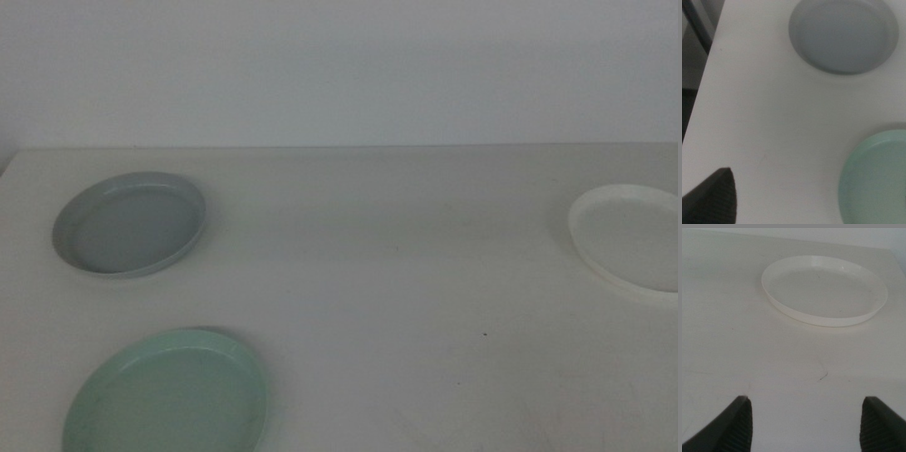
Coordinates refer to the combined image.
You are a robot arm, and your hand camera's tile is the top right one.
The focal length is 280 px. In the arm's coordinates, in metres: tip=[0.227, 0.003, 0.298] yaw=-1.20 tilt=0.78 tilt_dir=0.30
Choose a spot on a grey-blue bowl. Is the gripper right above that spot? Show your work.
Grey-blue bowl: at (844, 32)
Going straight down, the gripper lands at: (806, 220)
Error right in the picture ≈ 0.071 m
Error up in the picture ≈ 0.312 m
Picture right, in the arm's axes = (cos(yaw), sin(yaw)) = (cos(-1.20), sin(-1.20)) = (0.362, -0.932)
Picture up, in the arm's axes = (-sin(yaw), cos(yaw)) = (0.932, 0.362)
Move = error right × picture right + error up × picture up = 0.071 × (0.362, -0.932) + 0.312 × (0.932, 0.362) = (0.316, 0.047) m
Goal = tip + move = (0.227, 0.003) + (0.316, 0.047) = (0.543, 0.050) m
Distance to move = √(0.316² + 0.047²) = 0.319 m
Lined up (within 0.02 m)? 0.319 ≥ 0.02, so no
